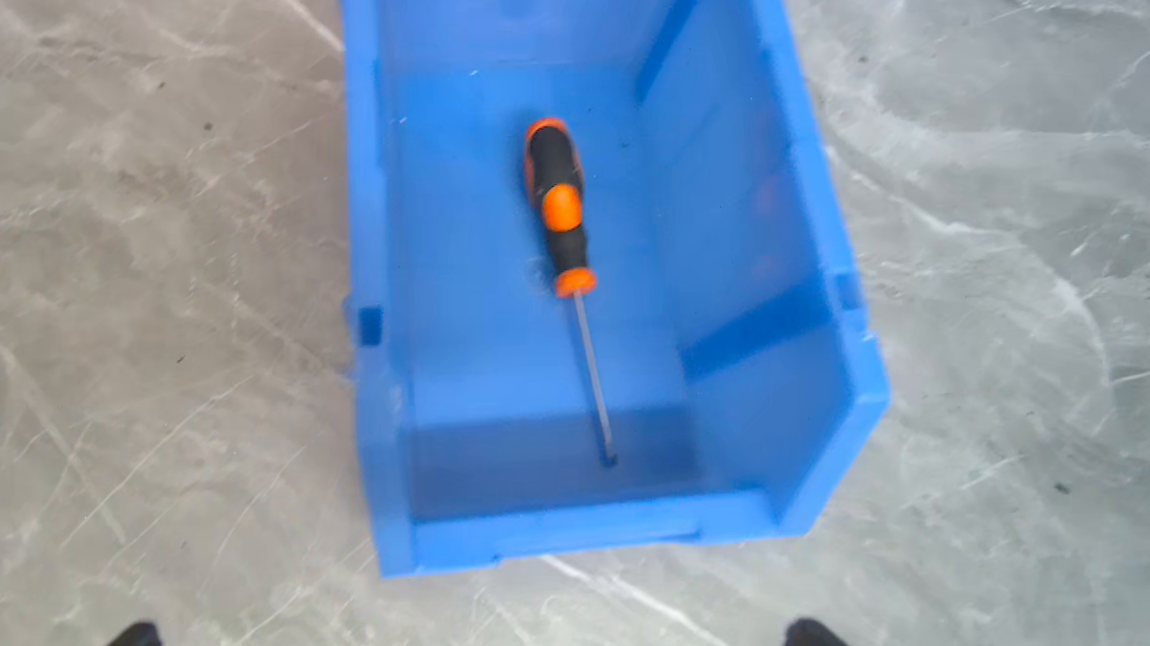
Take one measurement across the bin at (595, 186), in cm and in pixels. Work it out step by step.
Physical size ≈ 15.7 cm
Endpoints: (351, 209), (826, 166)
Size in the image = √((826 - 351)² + (209 - 166)²) = 477 px
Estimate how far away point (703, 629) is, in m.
0.271
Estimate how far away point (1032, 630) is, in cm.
28.0
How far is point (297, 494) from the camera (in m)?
0.275
